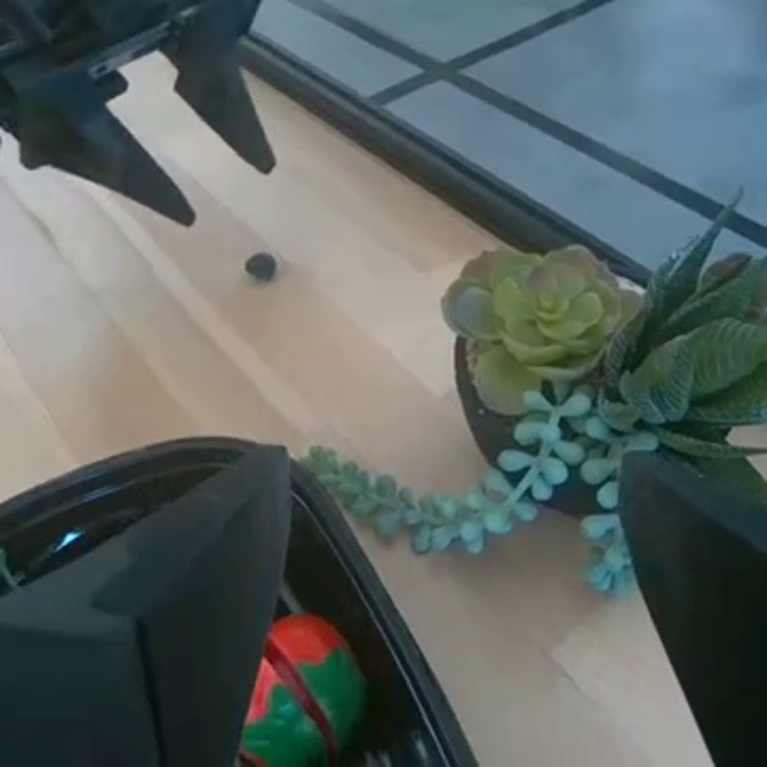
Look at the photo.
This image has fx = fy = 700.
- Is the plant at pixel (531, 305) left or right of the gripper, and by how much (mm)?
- Just about 38 millimetres to the right.
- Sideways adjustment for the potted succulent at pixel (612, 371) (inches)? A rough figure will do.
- Around 2 inches to the right.
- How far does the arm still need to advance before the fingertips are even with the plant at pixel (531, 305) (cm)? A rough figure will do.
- I'd say 14 centimetres.
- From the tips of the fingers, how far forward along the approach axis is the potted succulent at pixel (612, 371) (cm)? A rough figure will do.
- That'd be 11 centimetres.
